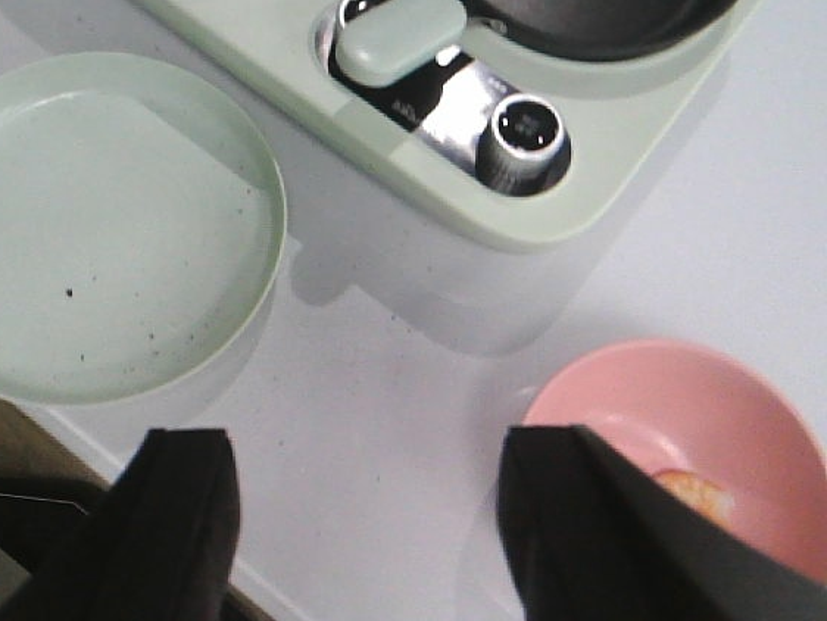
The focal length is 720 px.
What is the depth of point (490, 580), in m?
0.330
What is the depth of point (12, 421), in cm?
109.2
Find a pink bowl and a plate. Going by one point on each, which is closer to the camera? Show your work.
Pink bowl: pixel (674, 405), depth ≈ 33.1 cm
Plate: pixel (89, 214), depth ≈ 36.5 cm
Compare the depths: 33.1 < 36.5
Closer: pink bowl
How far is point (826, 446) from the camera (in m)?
0.357
